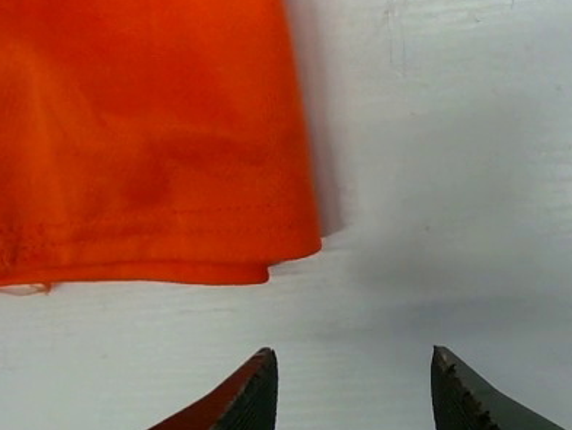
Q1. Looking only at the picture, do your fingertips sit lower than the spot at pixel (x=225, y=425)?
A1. no

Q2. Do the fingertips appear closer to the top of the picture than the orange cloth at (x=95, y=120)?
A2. no

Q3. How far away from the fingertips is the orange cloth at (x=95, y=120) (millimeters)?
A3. 104 millimetres

